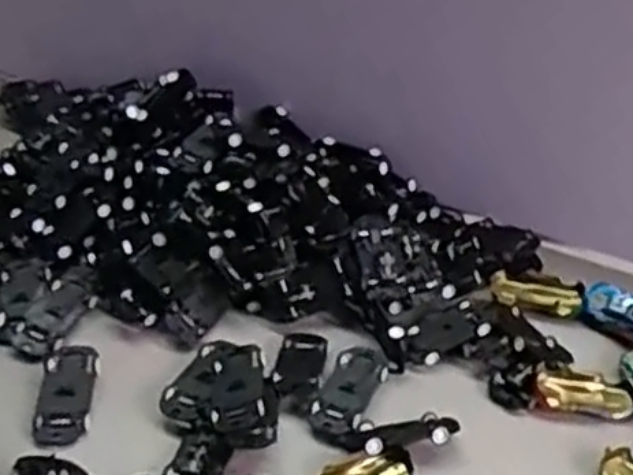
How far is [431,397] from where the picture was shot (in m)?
0.550

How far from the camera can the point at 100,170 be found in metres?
0.641

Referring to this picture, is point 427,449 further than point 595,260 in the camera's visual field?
No

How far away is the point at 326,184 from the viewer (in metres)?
0.640

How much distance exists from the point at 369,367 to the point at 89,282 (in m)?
0.199

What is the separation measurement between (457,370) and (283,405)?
0.112m

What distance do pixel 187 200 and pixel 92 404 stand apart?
15.0 centimetres

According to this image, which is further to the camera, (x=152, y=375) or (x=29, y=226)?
(x=29, y=226)

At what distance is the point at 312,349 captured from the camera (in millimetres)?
583

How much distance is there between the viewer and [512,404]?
0.542m

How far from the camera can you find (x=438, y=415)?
532mm

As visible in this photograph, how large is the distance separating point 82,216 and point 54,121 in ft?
0.374

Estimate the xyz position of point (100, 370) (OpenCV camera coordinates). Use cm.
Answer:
(-12.9, 8.0, 56.1)

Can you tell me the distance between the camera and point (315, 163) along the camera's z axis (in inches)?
25.72

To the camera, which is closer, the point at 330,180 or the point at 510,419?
the point at 510,419

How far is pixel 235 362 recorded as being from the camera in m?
0.547

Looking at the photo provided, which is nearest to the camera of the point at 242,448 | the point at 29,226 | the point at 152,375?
the point at 242,448

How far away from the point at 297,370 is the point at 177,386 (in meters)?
0.072

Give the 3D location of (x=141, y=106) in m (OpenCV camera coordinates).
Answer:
(-0.130, -0.098, 0.685)

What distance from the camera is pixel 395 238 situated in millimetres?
606

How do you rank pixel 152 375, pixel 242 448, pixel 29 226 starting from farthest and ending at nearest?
pixel 29 226 > pixel 152 375 > pixel 242 448

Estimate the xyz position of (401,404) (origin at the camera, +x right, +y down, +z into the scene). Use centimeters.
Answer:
(5.1, 10.1, 54.3)

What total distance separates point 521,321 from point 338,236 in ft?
0.447
